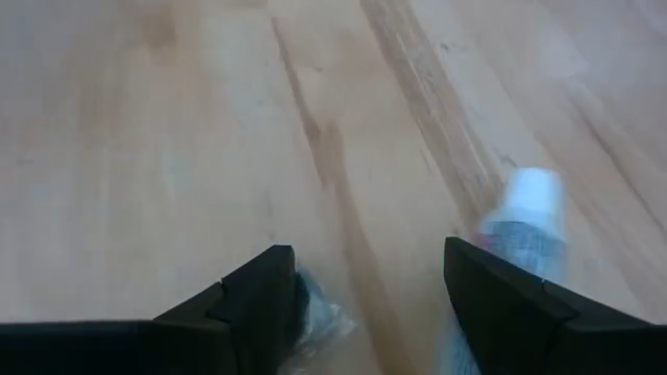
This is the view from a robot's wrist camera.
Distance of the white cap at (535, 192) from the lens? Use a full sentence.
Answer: The white cap at (535, 192) lies at roughly 12.4 cm from the camera.
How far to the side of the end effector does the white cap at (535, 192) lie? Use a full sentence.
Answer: The side offset from the fingertips to the white cap at (535, 192) works out to 6.3 cm to the right.
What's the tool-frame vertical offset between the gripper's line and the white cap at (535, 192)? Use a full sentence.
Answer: To bring the jaws onto the white cap at (535, 192) vertically in the wrist view, the gripper should travel 1.3 cm up.
